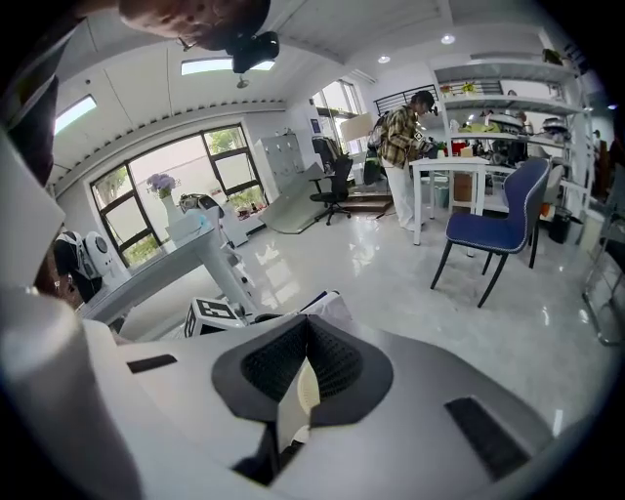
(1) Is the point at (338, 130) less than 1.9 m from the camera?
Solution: No
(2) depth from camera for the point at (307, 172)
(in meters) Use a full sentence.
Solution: The estimated depth of the point at (307, 172) from the camera is 3.262 m.
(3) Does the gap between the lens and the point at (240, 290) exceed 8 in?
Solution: Yes
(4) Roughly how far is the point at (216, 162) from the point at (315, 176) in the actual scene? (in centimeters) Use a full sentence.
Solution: The actual distance between the point at (216, 162) and the point at (315, 176) is close to 229.4 cm.
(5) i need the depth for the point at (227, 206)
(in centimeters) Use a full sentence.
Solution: From where the picture was taken, the point at (227, 206) is about 254.5 cm away.
